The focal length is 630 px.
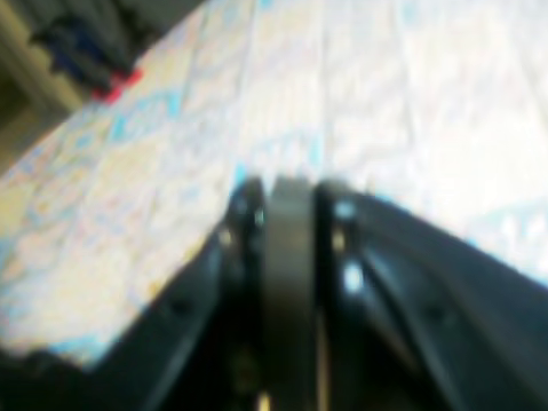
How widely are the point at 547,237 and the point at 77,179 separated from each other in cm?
45.6

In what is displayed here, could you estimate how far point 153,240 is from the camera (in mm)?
523

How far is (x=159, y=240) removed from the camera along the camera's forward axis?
1.707 ft

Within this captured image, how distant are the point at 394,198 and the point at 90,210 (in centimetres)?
29.9

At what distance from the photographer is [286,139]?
1.786 feet

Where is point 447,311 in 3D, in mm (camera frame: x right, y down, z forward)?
(22, 14, 78)

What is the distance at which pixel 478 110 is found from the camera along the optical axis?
470mm

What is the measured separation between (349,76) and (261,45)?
0.14 meters

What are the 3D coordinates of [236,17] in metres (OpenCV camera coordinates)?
(-0.042, -0.216, 0.743)

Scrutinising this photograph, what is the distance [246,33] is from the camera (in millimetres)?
708

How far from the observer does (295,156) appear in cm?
52.3

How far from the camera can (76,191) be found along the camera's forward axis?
626 millimetres

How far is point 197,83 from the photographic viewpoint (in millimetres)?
675

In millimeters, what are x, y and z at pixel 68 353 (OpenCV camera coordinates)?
(-154, 112, 474)

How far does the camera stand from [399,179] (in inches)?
17.85
